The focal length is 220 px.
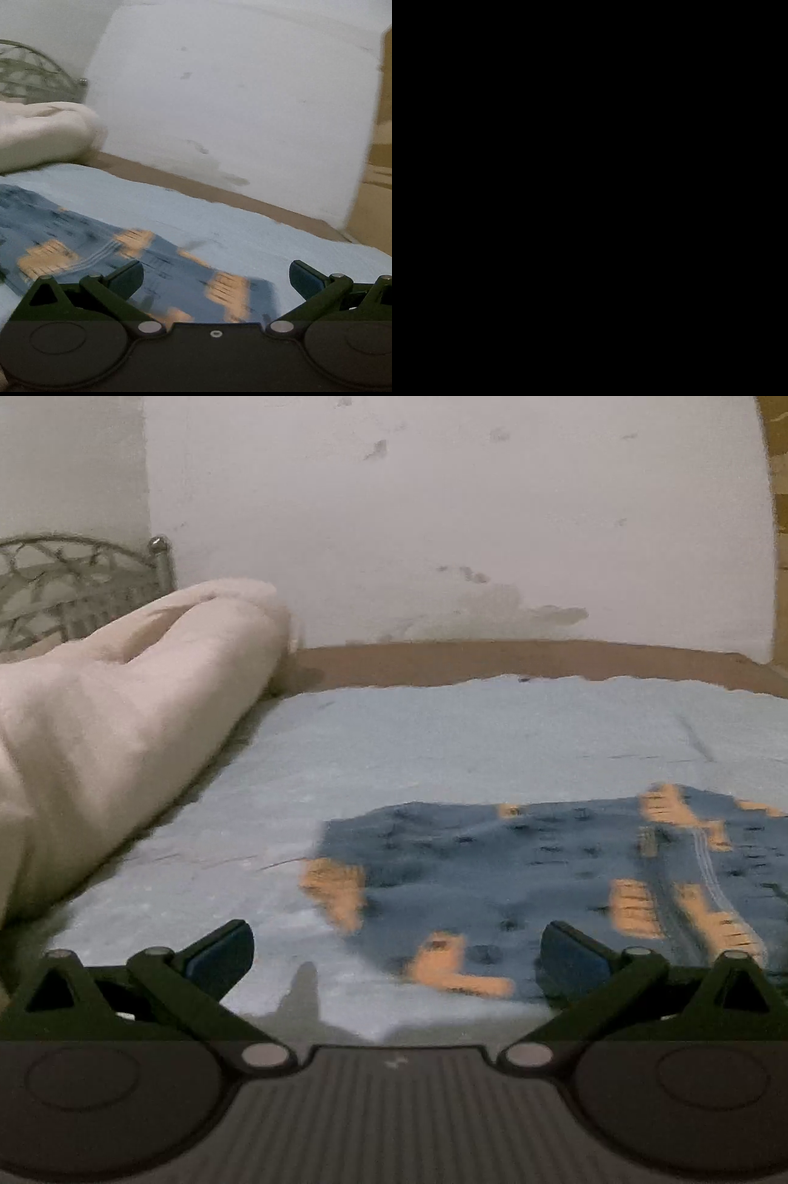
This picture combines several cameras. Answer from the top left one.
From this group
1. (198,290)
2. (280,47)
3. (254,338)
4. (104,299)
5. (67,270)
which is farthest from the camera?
(280,47)

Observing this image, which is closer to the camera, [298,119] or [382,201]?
[382,201]

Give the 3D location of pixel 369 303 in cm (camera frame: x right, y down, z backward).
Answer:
(5.9, 3.7, -5.4)

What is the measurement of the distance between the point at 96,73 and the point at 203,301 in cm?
206.7

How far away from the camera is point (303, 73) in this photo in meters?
1.258

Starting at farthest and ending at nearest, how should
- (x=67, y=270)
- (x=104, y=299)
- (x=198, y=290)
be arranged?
(x=198, y=290) → (x=67, y=270) → (x=104, y=299)

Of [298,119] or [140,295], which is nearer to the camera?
[140,295]

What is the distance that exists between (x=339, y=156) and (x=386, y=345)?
156.2cm

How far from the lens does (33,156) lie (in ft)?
1.806

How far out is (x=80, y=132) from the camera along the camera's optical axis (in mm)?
808

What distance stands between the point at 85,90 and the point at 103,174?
4.792 feet

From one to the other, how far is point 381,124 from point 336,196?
60.5 cm

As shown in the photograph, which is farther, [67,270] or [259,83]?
[259,83]

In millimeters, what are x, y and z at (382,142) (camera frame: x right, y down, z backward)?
(1135, -356, -1005)

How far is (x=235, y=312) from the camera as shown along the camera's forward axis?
0.650 feet

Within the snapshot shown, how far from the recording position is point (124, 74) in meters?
1.574

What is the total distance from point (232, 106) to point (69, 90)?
1.354 m

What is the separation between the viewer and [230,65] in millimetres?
1375

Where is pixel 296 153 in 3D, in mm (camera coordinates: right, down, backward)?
(650, -283, -1347)

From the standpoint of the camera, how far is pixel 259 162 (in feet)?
4.653

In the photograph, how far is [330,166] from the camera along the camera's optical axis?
129.5cm

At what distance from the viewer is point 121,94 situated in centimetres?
160.0

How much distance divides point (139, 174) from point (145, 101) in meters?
0.701
